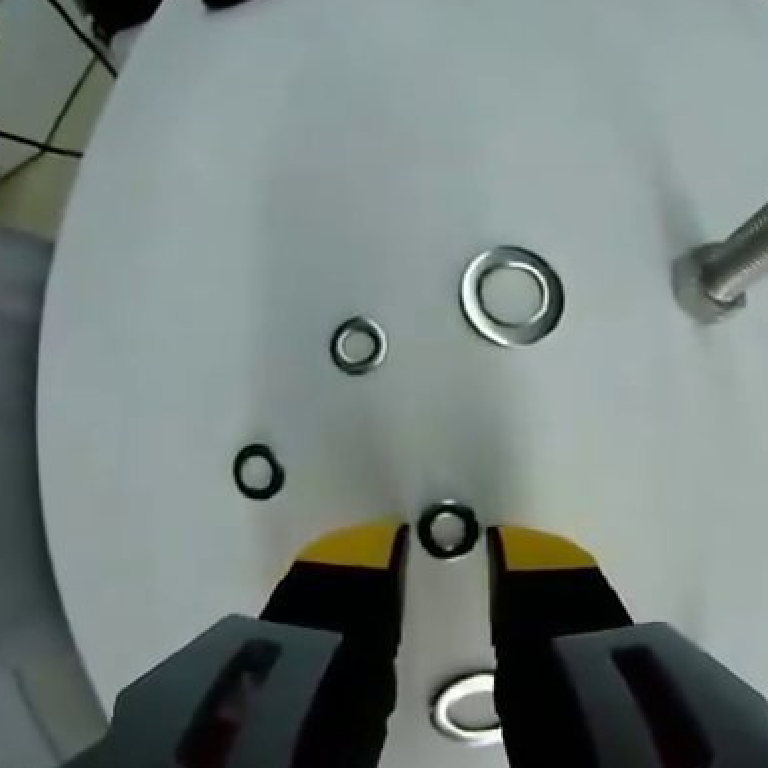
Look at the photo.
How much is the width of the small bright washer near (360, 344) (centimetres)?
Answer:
~1.9cm
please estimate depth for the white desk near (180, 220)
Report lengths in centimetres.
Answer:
~15.2cm
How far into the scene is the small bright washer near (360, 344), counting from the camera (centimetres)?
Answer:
~13.7cm
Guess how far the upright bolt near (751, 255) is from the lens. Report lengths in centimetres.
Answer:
~10.1cm
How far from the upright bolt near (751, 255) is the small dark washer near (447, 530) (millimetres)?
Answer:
~130mm
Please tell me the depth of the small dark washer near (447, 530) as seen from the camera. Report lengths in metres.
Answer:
~0.122m
